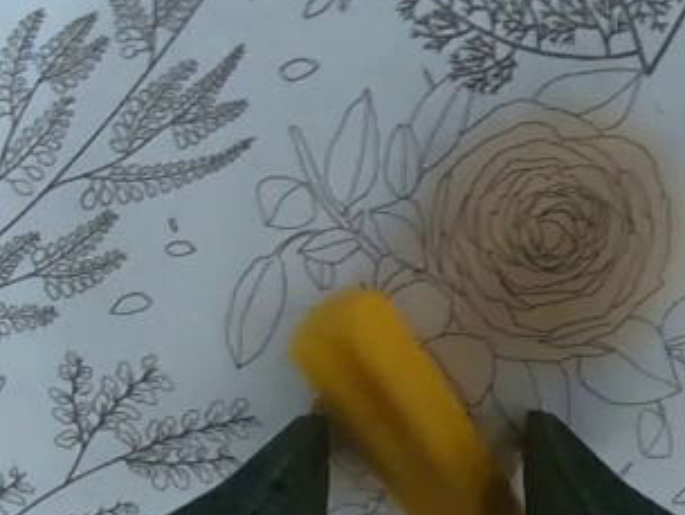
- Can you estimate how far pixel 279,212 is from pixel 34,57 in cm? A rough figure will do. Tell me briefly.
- I'd say 4 centimeters.
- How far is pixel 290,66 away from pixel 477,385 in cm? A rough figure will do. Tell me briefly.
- About 6 centimeters.
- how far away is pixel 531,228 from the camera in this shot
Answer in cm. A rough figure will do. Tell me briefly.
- It's 14 centimeters away.
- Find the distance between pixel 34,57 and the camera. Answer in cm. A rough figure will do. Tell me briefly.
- Estimated at 14 centimeters.
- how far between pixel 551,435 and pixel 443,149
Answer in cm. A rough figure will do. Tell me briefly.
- My estimate is 5 centimeters.
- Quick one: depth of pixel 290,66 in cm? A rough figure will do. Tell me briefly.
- The camera is 13 centimeters from pixel 290,66.
